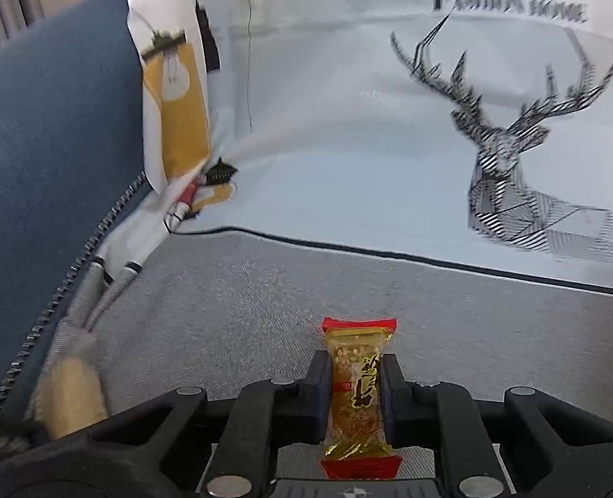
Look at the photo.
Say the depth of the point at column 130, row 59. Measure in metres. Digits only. 0.272
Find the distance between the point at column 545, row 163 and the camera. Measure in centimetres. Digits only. 29.1
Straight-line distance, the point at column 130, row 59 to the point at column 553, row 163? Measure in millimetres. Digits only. 329
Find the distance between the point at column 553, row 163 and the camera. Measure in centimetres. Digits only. 28.9
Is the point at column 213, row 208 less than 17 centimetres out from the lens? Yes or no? No.
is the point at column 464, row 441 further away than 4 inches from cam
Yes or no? No.
